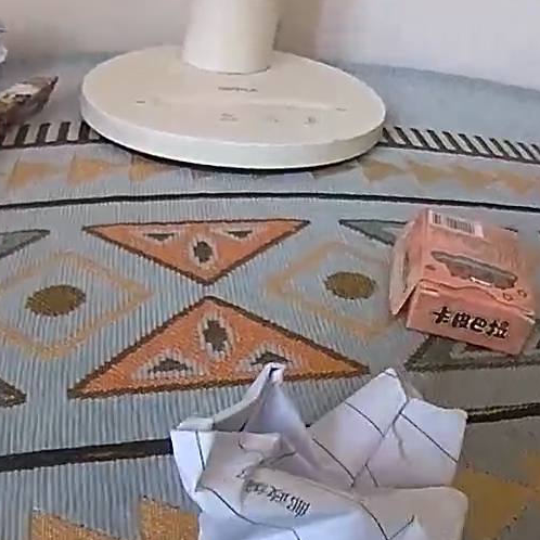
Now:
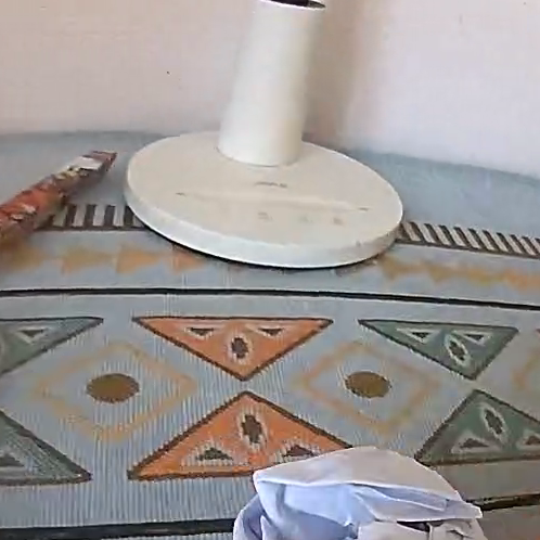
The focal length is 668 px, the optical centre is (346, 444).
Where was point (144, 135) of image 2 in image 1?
[104, 53]
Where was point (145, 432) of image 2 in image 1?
[91, 345]
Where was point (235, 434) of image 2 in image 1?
[196, 341]
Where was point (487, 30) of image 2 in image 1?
out of view
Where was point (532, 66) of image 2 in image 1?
out of view
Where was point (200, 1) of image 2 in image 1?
out of view
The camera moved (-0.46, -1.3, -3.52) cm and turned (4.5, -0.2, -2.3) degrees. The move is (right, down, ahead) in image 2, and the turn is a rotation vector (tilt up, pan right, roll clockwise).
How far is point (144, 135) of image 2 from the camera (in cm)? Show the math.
Match in image 1: (104, 53)
Lens distortion: too large to triangulate
Depth by eye: about 39.8 cm
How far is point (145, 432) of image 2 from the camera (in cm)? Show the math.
Match in image 1: (91, 345)
Lens distortion: too large to triangulate
Depth by eye: about 22.1 cm
